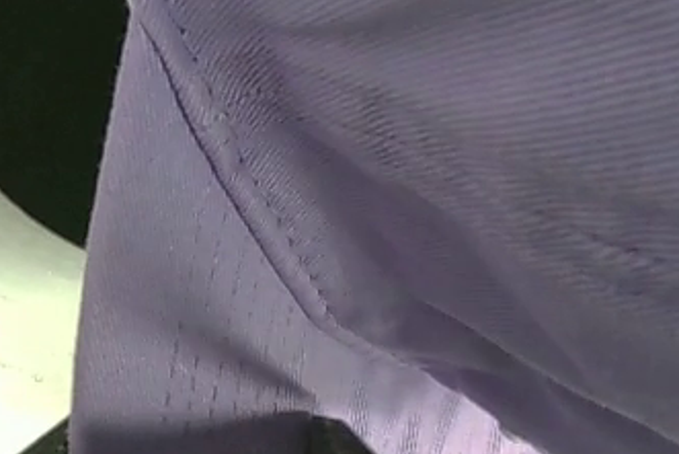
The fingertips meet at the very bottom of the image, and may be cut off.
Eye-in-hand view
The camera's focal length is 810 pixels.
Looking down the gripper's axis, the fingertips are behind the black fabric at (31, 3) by 5.2 inches.
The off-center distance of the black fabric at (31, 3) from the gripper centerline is 2.1 inches to the left.
